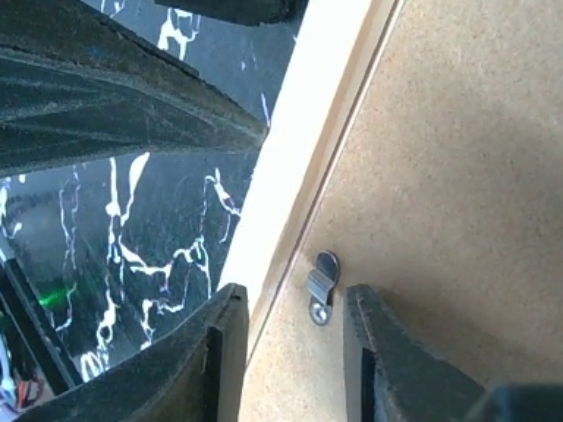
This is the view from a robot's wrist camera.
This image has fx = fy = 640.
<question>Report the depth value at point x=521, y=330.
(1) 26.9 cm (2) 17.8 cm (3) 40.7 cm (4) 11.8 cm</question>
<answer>4</answer>
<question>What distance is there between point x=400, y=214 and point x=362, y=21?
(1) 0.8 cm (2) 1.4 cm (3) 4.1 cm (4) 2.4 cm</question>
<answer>3</answer>
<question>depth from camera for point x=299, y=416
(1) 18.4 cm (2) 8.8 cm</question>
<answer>1</answer>
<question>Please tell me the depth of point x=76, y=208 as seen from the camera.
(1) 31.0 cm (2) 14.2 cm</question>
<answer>1</answer>
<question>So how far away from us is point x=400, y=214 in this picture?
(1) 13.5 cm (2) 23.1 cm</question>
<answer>1</answer>
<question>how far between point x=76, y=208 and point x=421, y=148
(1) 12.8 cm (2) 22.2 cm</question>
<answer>2</answer>
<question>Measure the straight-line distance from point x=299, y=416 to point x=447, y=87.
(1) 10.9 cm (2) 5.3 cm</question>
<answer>1</answer>
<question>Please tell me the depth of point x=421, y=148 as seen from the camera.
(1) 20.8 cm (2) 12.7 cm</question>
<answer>2</answer>
